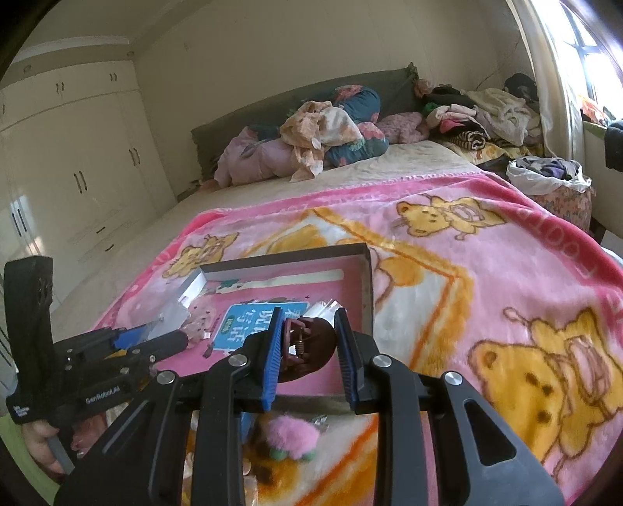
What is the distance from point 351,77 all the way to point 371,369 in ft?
7.317

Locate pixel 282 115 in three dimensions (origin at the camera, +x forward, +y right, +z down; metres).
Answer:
(1.782, -0.234, -1.200)

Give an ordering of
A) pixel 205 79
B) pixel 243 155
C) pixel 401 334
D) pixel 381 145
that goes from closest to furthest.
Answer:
pixel 401 334, pixel 381 145, pixel 243 155, pixel 205 79

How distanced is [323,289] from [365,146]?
0.974m

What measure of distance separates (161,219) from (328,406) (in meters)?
1.594

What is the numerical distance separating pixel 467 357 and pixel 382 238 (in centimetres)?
27.5

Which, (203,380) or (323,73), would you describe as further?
(323,73)

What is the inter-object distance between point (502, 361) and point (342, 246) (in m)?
0.259

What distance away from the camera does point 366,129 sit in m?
1.031

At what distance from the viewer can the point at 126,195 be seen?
1.991 metres

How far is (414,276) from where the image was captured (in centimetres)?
29.4

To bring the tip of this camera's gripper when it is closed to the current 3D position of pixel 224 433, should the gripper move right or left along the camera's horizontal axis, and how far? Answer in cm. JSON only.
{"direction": "left", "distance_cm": 2.2}

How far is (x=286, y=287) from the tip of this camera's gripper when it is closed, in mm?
224

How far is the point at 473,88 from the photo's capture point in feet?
4.387

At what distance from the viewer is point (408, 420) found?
1.85 inches

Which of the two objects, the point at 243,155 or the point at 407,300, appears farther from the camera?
the point at 243,155

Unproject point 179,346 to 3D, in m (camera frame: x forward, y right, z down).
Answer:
(0.158, -0.102, 0.071)

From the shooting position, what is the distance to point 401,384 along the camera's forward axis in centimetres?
6.2

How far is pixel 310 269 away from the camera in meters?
0.366

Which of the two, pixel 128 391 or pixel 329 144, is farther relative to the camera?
pixel 329 144

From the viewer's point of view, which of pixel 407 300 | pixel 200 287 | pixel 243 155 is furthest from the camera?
pixel 243 155

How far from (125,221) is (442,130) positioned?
2.955 metres

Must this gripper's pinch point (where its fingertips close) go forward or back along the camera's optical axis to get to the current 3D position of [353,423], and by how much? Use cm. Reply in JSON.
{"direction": "forward", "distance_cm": 3.0}

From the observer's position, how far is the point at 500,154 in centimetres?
101.5

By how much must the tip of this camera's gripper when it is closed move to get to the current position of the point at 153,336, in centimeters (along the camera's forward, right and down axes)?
(4.2, -14.0, 3.6)

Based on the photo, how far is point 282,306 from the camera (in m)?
0.313

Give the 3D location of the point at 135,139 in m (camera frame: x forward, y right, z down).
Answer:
(2.029, -2.069, -1.386)
